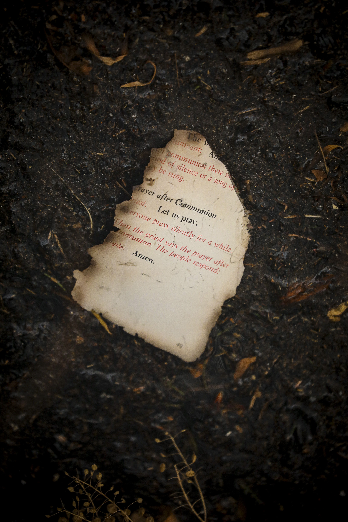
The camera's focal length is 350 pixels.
I'd like to know the width of the cream colored paper.
about 6.8 cm

For a two-finger grasp, how wide is the pine needle at (76, 198)?
about 0.1 cm

Could you tell me how far apart the cream colored paper at (170, 251) and the pine needle at (76, 198) really are?
about 5.3 cm

How long is the yellow leaf fragment at (276, 50) physically?
about 2.7 cm

wondering how long the pine needle at (76, 198) is
about 3.7 cm

